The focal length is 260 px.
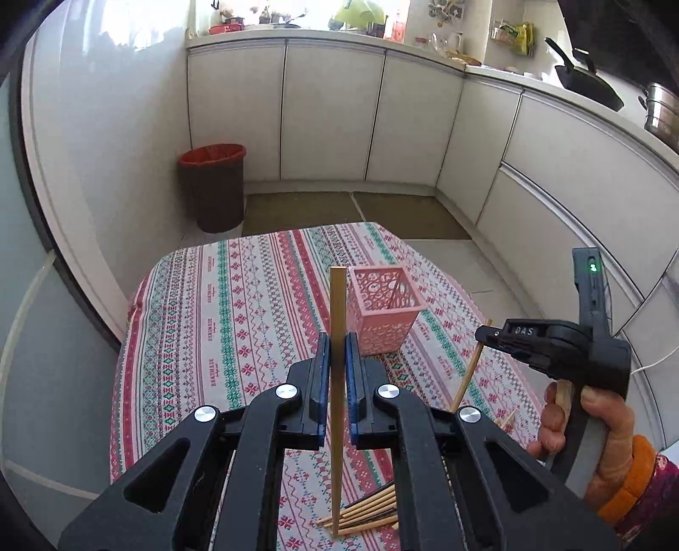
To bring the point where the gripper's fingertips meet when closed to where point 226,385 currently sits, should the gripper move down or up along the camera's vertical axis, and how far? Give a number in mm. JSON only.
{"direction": "down", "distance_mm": 102}

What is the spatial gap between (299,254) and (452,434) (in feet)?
1.429

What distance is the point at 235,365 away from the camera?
314mm

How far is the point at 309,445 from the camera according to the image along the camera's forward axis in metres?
0.065

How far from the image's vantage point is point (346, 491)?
0.706 feet

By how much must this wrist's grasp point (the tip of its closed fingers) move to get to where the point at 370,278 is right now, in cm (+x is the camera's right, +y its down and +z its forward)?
(3.9, -3.4, 20.7)

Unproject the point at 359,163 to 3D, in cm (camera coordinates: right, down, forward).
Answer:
(9.1, -53.1, 113.7)

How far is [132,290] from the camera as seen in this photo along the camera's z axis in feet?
1.676

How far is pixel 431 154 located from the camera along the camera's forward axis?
3.759 feet

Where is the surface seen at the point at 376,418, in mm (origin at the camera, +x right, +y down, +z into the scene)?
(11, 42, 70)

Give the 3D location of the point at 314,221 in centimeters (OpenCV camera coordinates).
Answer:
(-10.3, -22.8, 104.6)

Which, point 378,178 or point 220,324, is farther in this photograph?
point 378,178

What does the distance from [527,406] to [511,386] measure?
4.6cm

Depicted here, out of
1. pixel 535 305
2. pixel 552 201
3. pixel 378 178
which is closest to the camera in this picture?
pixel 552 201

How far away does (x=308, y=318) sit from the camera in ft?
1.266

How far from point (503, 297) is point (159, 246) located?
3.974 ft

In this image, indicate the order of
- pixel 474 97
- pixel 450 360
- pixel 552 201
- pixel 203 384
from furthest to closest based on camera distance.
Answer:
pixel 474 97, pixel 552 201, pixel 450 360, pixel 203 384

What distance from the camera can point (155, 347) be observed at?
30.7 cm

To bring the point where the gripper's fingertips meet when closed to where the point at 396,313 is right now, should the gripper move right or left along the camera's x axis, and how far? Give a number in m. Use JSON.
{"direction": "right", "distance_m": 0.061}

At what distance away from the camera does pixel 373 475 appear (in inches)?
9.13

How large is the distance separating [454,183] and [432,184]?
0.554ft

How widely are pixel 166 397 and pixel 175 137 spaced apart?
887 millimetres

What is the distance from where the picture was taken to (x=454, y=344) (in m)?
0.374

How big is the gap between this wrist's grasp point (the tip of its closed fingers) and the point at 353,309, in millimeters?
192

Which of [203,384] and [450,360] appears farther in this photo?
[450,360]

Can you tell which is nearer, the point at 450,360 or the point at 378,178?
the point at 450,360

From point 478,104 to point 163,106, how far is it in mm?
1214
